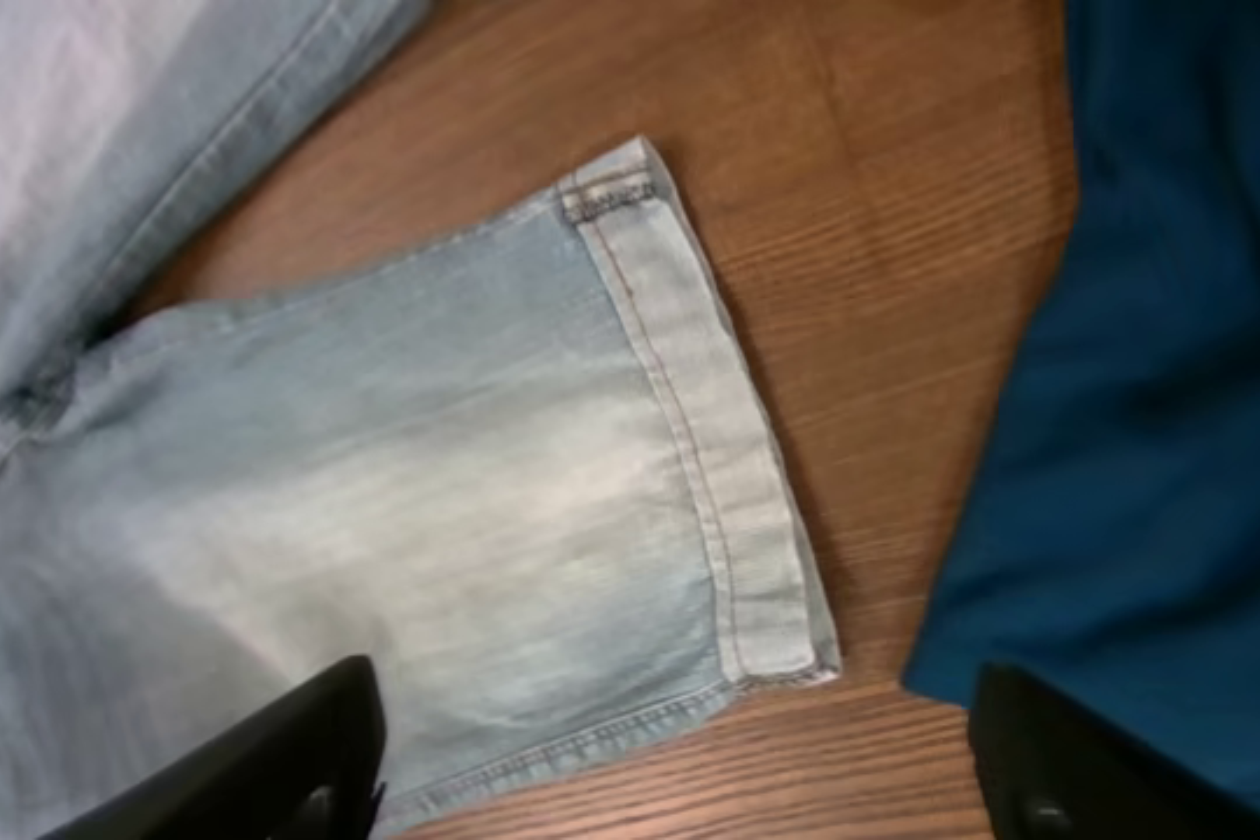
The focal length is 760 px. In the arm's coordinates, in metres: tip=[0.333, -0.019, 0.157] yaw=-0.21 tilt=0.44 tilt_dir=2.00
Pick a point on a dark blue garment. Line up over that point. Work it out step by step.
Dark blue garment: at (1195, 563)
Going straight down, the gripper lands at: (831, 484)
Gap right in the picture ≈ 0.105 m
Gap up in the picture ≈ -0.016 m
Picture right, in the arm's axes = (cos(yaw), sin(yaw)) = (cos(-0.21), sin(-0.21)) = (0.978, -0.208)
Picture up, in the arm's axes = (-sin(yaw), cos(yaw)) = (0.208, 0.978)
Move = gap right × picture right + gap up × picture up = 0.105 × (0.978, -0.208) + (-0.016) × (0.208, 0.978) = (0.099, -0.037) m
New position = tip + move = (0.333, -0.019) + (0.099, -0.037) = (0.432, -0.056) m
Distance to move = √(0.099² + (-0.037)²) = 0.106 m
Lined up already (within 0.02 m)? 0.106 ≥ 0.02, so no
